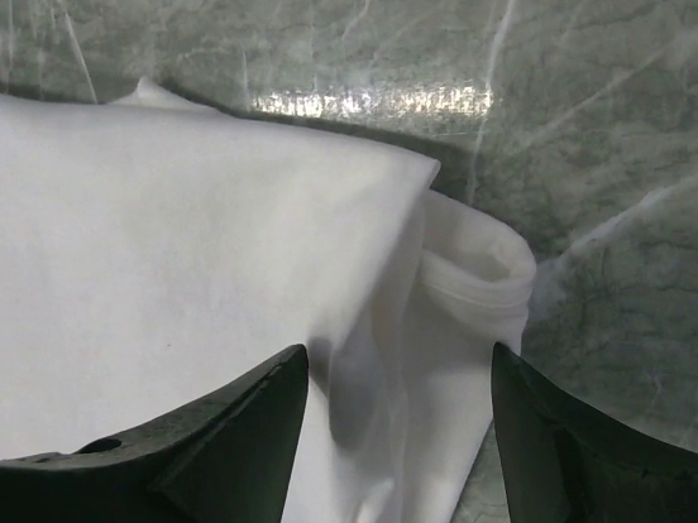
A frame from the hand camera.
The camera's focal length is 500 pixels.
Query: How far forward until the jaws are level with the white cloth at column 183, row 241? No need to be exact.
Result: Around 3 cm to go.
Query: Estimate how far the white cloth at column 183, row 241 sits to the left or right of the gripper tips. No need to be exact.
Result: Roughly 7 cm left for the white cloth at column 183, row 241.
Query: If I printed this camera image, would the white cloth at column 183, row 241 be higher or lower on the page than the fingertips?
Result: In the camera image, the white cloth at column 183, row 241 appears higher than the fingertips.
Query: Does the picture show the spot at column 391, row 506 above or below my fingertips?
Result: The spot at column 391, row 506 appears below the fingertips in the picture.
